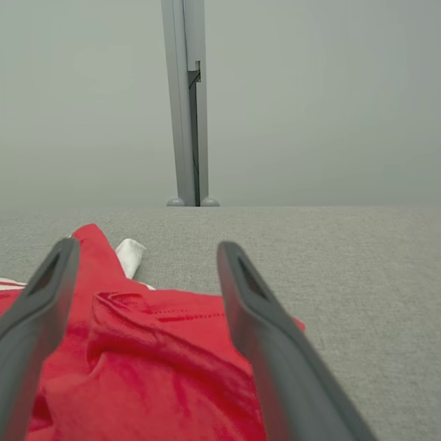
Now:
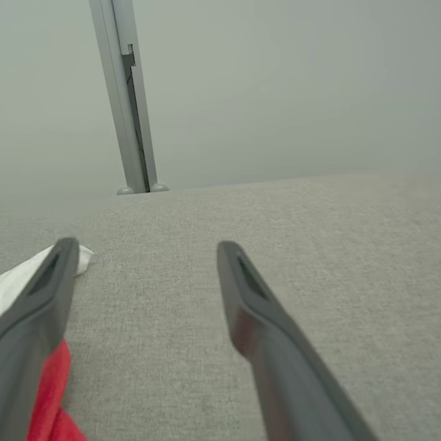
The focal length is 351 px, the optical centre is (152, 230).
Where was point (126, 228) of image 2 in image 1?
[192, 240]
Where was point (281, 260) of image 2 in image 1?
[352, 287]
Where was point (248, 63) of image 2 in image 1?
[314, 87]
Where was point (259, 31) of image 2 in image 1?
[328, 57]
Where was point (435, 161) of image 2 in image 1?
out of view
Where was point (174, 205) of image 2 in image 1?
[237, 221]
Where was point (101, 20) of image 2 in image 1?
[172, 37]
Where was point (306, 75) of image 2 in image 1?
[371, 103]
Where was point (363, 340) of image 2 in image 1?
[440, 375]
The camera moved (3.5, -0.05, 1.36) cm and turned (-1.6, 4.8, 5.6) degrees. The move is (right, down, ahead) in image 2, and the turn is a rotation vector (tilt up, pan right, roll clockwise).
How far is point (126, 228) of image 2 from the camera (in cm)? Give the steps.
In image 1: (192, 240)
Lens distortion: small
With the camera's turn undone = (192, 240) rotated by (1.6, -4.8, -5.6) degrees = (163, 228)
Parallax in x = 163 - 126 = 37 px
Pixels from centre = 163 - 152 = 11 px
Depth = (focal length * move right - pixels from centre * move ahead) / parallax = (351 * 3.5 - 11 * 1.36) / 37 = (1228.5 - 14.96) / 37 = 1213.54 / 37 = 32.8 cm
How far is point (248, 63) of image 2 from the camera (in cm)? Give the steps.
In image 1: (314, 87)
Lens distortion: small
With the camera's turn undone = (314, 87) rotated by (1.6, -4.8, -5.6) degrees = (267, 67)
Parallax in x = 267 - 248 = 19 px
Pixels from centre = 267 - 152 = 115 px
Depth = (focal length * move right - pixels from centre * move ahead) / parallax = (351 * 3.5 - 115 * 1.36) / 19 = (1228.5 - 156.4) / 19 = 1072.1 / 19 = 56.4 cm
